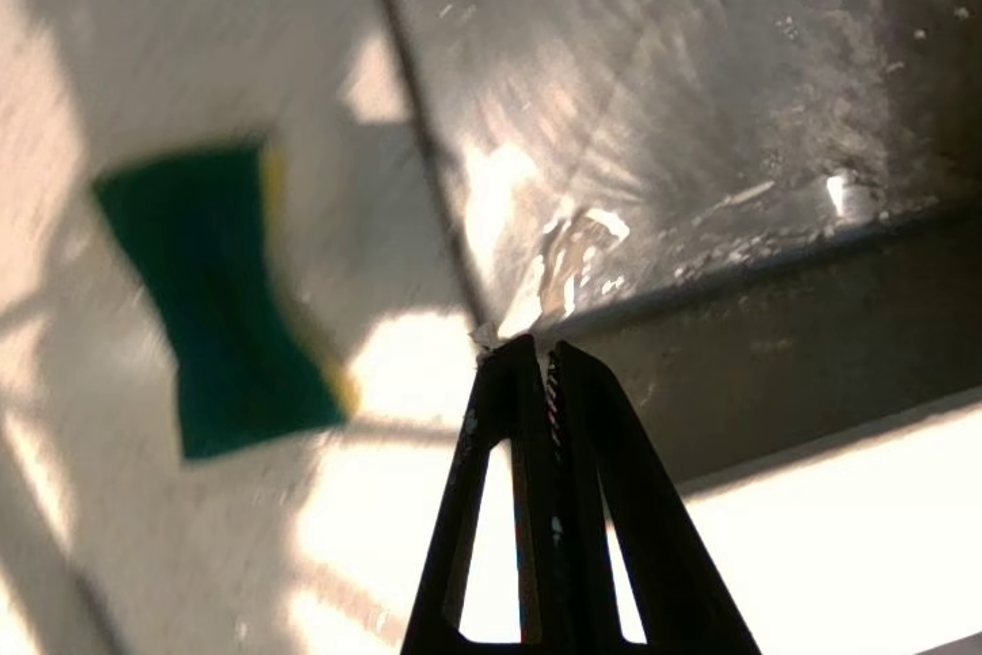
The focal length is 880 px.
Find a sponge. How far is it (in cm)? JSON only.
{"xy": [186, 202], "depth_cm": 28.0}
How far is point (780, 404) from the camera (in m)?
0.374
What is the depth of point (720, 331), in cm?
46.9
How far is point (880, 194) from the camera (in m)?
0.520
